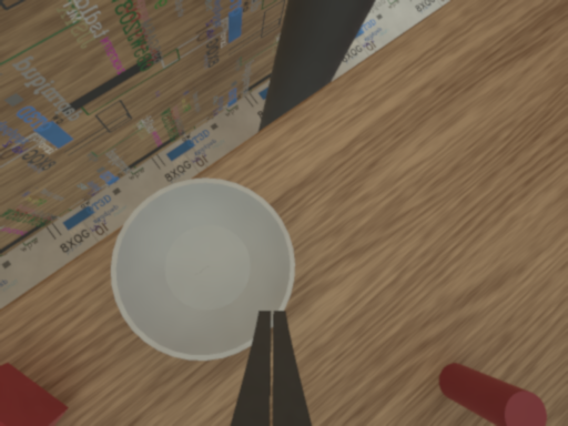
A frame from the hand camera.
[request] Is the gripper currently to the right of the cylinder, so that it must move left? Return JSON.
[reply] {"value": false}
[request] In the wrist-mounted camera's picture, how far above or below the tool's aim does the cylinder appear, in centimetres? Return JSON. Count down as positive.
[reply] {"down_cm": 9.0}
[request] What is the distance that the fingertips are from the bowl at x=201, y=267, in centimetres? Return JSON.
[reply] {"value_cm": 15.6}
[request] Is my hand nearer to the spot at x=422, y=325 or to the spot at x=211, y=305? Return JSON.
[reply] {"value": "spot at x=211, y=305"}
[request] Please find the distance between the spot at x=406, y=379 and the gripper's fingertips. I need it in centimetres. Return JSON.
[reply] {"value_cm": 20.3}
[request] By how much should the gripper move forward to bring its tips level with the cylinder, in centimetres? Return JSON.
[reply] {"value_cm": 8.8}
